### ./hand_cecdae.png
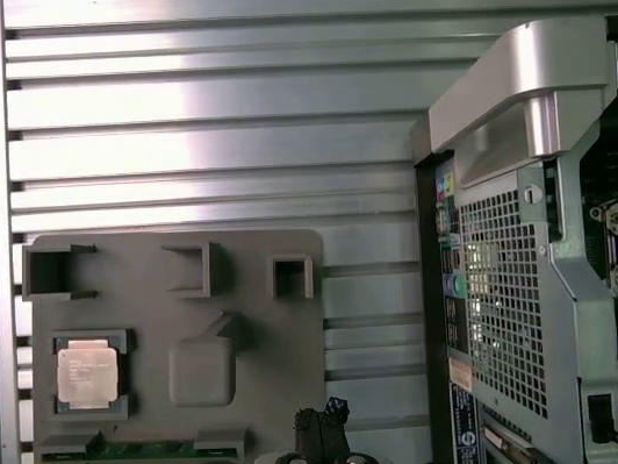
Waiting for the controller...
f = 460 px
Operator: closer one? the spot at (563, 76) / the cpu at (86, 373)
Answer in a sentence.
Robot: That's the spot at (563, 76).
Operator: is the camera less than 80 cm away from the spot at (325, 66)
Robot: yes
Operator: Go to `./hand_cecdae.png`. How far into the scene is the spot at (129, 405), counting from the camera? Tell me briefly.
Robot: 32.7 cm from the camera.
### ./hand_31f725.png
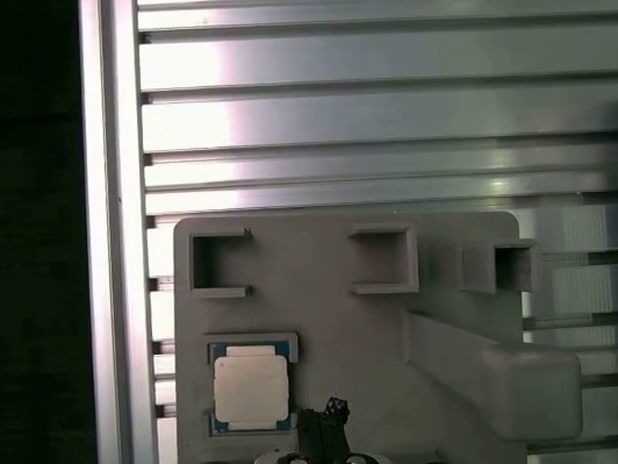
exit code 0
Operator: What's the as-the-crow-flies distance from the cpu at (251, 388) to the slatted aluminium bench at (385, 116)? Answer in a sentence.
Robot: The distance is about 18.9 cm.
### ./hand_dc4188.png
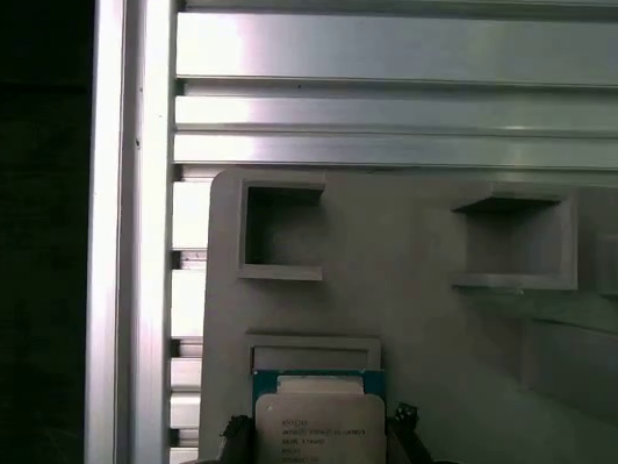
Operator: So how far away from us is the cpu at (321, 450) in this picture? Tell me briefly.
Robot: 14.8 cm from the camera.
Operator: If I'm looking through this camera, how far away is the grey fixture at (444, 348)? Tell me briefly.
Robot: Roughly 20.5 cm.
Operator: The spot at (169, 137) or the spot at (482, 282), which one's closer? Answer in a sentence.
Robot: That's the spot at (482, 282).
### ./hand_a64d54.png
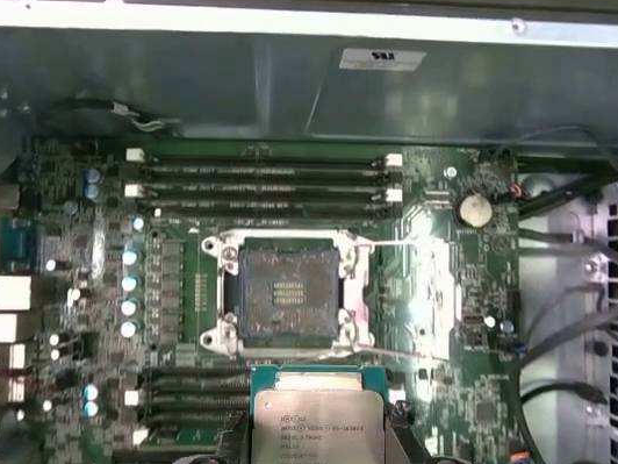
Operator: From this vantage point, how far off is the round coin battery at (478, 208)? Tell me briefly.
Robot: 28.4 cm.
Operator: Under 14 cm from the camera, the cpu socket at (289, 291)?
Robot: no
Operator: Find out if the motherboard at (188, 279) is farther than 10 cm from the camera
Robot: yes
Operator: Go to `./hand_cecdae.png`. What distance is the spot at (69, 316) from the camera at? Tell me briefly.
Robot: Somewhere near 33.6 cm.
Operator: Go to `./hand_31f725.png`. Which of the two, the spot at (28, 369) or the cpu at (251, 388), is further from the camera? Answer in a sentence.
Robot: The spot at (28, 369) is the farther one.
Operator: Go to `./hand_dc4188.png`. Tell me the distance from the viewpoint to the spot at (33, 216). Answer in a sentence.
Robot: The camera is 100.8 cm from the spot at (33, 216).
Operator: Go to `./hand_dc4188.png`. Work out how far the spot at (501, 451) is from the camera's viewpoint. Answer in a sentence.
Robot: The spot at (501, 451) sits about 20.3 cm away.
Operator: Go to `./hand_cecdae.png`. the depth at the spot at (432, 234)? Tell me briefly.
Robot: Roughly 34.4 cm from the viewpoint.
